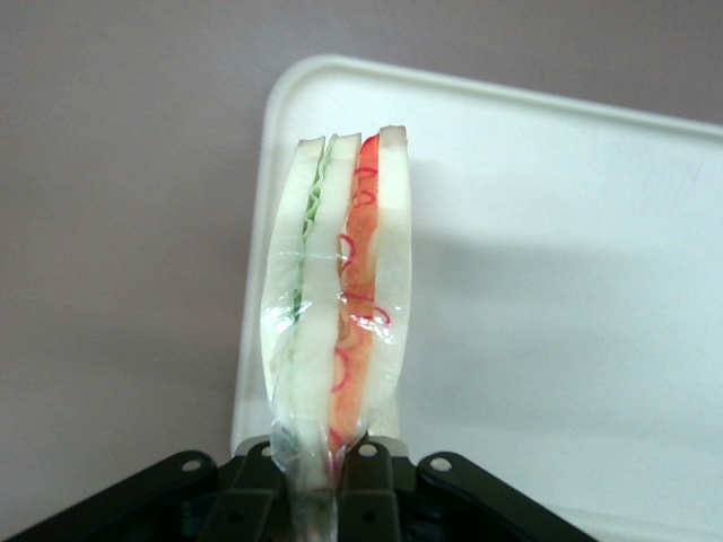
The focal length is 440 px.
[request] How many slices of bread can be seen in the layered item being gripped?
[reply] There are three slices of bread.
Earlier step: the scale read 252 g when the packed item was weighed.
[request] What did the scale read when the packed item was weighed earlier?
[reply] The scale read 252 g.
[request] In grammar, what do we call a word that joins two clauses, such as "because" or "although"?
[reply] It is called a conjunction.
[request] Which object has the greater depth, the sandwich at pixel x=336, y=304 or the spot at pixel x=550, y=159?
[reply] the spot at pixel x=550, y=159
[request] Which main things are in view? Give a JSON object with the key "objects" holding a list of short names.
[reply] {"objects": ["wrapped sandwich", "white tray", "black gripper", "grey surface"]}
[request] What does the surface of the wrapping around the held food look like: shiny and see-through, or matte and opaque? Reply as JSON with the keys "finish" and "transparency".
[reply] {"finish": "shiny", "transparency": "see-through"}
